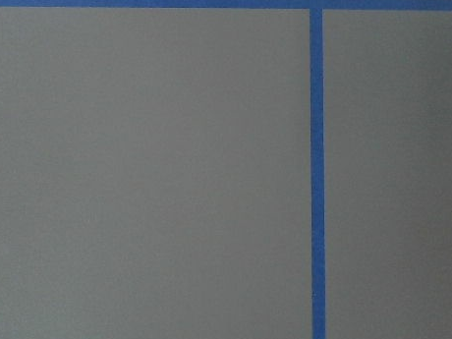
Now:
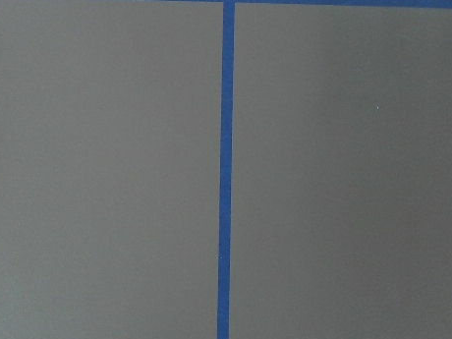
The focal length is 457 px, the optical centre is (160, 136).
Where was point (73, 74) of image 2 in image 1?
[145, 89]
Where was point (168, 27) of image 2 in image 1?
[249, 37]
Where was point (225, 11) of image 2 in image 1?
[312, 18]
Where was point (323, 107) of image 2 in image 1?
[425, 124]
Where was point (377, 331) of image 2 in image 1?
out of view
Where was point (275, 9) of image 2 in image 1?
[367, 16]
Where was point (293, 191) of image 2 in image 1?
[394, 218]
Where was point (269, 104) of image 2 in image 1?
[364, 121]
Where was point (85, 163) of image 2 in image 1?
[160, 188]
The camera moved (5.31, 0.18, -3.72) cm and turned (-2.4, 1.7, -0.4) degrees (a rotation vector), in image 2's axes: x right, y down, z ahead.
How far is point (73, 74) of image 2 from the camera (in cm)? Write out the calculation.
Match in image 1: (145, 89)
Lens distortion: small
Without the rotation = (145, 89) rotated by (2.4, -1.7, 0.4) degrees = (132, 69)
Parallax in x = 132 - 73 = 59 px
Pixels from centre = 132 - 160 = -28 px
Depth = (focal length · move right - pixels from centre · move ahead) / parallax = (457 · 5.31 - (-28) · (-3.72)) / 59 = (2426.67 - 104.16) / 59 = 2322.51 / 59 = 39.4 cm
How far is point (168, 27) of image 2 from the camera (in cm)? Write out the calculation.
Match in image 1: (249, 37)
Lens distortion: small
Without the rotation = (249, 37) rotated by (2.4, -1.7, 0.4) degrees = (237, 18)
Parallax in x = 237 - 168 = 69 px
Pixels from centre = 237 - 160 = 77 px
Depth = (focal length · move right - pixels from centre · move ahead) / parallax = (457 · 5.31 - 77 · (-3.72)) / 69 = (2426.67 - (-286.44)) / 69 = 2713.11 / 69 = 39.3 cm
